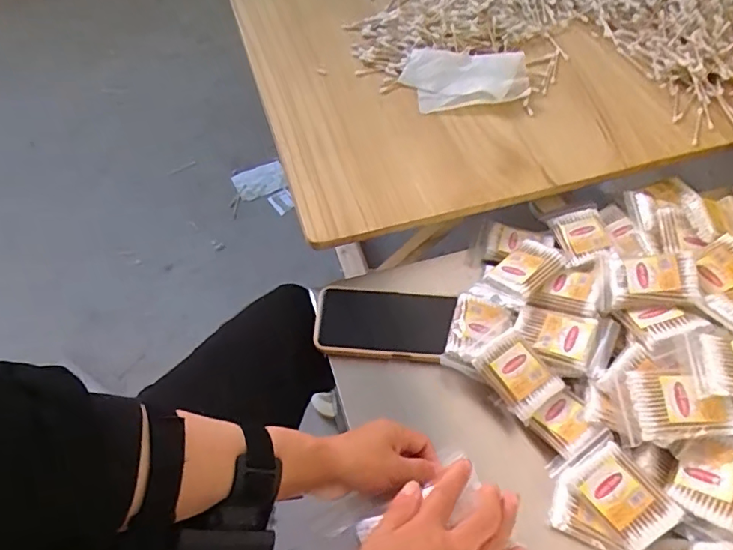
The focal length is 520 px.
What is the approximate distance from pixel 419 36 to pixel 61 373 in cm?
66.3

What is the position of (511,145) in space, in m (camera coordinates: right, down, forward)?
(0.177, -0.160, 0.663)

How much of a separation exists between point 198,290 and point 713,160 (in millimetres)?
1001

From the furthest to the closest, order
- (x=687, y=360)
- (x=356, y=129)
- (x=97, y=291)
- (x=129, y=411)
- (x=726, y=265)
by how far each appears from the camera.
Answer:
(x=97, y=291)
(x=356, y=129)
(x=726, y=265)
(x=687, y=360)
(x=129, y=411)

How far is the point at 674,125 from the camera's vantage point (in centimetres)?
68.9

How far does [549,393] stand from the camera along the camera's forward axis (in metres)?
0.508

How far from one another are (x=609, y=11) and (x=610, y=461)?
26.15 inches

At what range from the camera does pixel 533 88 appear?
0.715 metres

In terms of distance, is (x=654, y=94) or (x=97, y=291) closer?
(x=654, y=94)

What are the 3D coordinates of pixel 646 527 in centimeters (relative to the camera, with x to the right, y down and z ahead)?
(22.8, 20.7, 44.3)

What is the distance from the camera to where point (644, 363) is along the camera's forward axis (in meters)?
0.490

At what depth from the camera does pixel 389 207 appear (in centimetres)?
59.5

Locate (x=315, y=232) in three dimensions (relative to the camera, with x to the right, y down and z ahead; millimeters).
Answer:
(-57, -46, 569)

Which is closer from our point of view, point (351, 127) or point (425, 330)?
point (425, 330)

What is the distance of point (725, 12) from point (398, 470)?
0.780 m

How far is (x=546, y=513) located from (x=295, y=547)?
0.542 metres

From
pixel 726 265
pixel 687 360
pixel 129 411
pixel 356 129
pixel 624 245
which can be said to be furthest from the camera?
pixel 356 129

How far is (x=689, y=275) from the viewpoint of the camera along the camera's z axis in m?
0.518

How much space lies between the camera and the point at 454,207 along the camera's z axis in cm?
59.8

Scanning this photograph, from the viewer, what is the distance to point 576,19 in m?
0.807

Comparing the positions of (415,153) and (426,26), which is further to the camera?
(426,26)

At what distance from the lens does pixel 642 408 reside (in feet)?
1.533

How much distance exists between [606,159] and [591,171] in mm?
27
